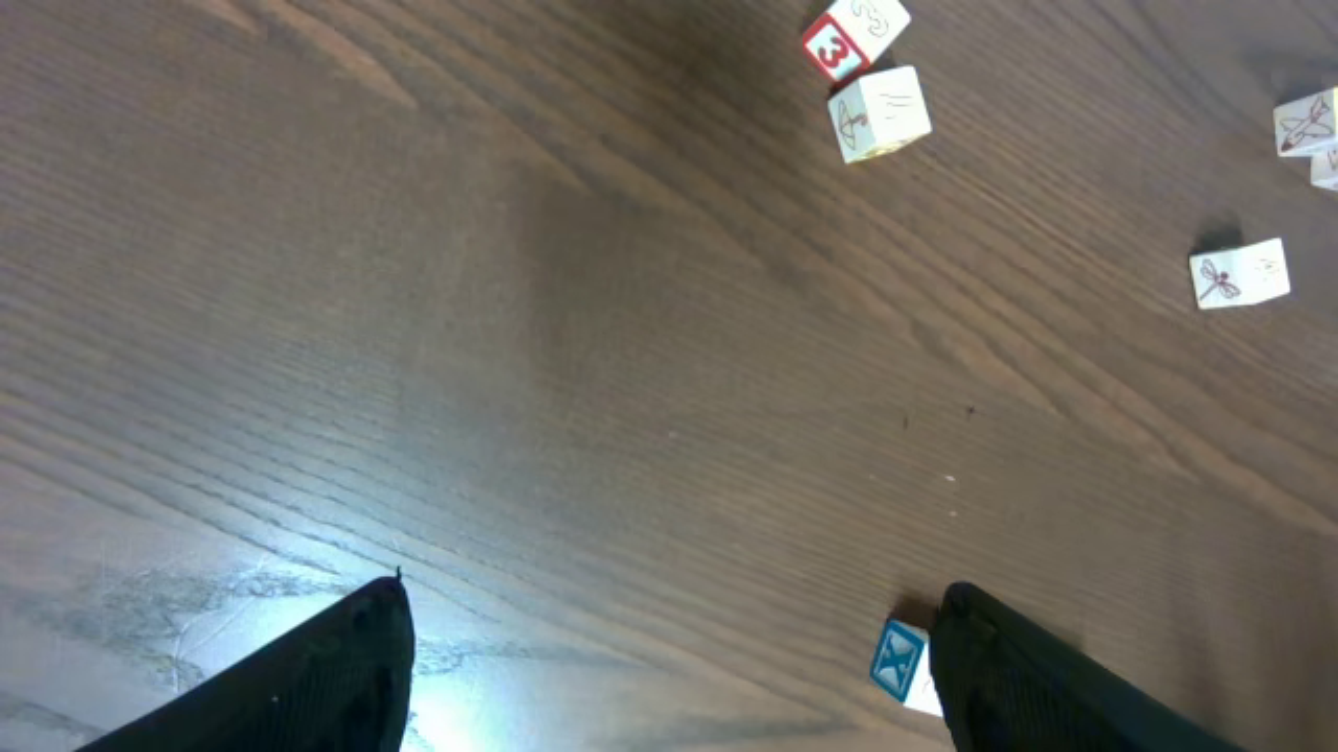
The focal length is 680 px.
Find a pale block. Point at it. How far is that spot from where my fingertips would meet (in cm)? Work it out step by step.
Where the fingertips would meet: at (667, 617), depth ~ 9.5 cm
Pale block: at (1238, 274), depth ~ 35.1 cm
Ahead = object depth - fingertip depth = 35.1 - 9.5 = 25.6 cm
Right of the fingertips ~ 29.6 cm
Down from the fingertips ~ -8.8 cm
Total distance = sqrt(ahead**2 + right**2 + down**2) = sqrt(25.6**2 + 29.6**2 + (-8.8)**2) = 40.1 cm
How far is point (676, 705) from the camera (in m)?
0.298
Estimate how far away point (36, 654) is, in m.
0.236
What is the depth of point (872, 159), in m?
0.324
